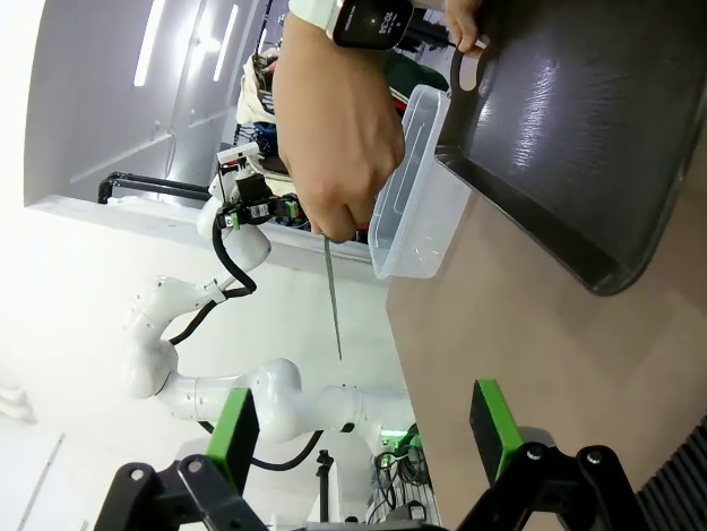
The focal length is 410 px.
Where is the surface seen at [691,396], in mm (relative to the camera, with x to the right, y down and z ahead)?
(229, 87, 197)

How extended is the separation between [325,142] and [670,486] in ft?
1.068

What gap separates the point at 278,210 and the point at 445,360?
37.3 cm

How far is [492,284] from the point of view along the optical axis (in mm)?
517

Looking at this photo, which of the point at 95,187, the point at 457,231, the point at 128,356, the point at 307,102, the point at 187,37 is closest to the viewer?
the point at 307,102

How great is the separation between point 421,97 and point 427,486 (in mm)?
794

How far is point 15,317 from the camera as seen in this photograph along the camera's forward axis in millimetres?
1945

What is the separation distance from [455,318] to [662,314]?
37.0cm

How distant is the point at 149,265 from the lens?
1.866 meters

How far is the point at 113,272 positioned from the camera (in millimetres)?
1865

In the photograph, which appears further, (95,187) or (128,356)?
(95,187)

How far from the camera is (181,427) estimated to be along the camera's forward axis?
2379 millimetres

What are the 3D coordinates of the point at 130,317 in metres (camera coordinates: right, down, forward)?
(-0.509, 0.116, 0.831)

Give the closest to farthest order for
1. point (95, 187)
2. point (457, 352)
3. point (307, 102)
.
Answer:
1. point (307, 102)
2. point (457, 352)
3. point (95, 187)

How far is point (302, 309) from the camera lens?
2.026 metres

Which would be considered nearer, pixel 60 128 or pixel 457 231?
pixel 457 231

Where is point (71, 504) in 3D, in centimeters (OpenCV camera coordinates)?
(-197.5, 164.3, 198.9)

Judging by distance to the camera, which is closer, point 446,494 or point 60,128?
point 446,494

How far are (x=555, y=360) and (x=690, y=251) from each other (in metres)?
0.175

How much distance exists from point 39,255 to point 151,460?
5.672 feet

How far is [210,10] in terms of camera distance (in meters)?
3.703

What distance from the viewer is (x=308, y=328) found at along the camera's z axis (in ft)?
6.786

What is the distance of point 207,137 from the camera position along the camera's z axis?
17.415 ft
